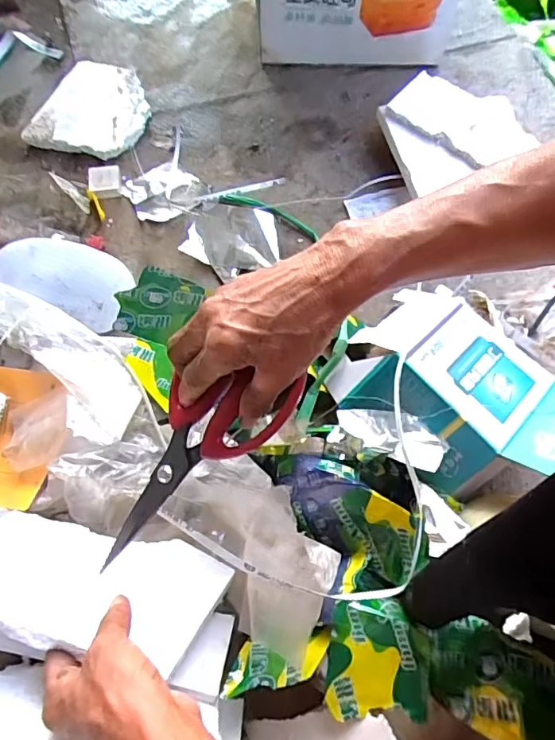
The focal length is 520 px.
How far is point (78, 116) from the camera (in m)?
0.64
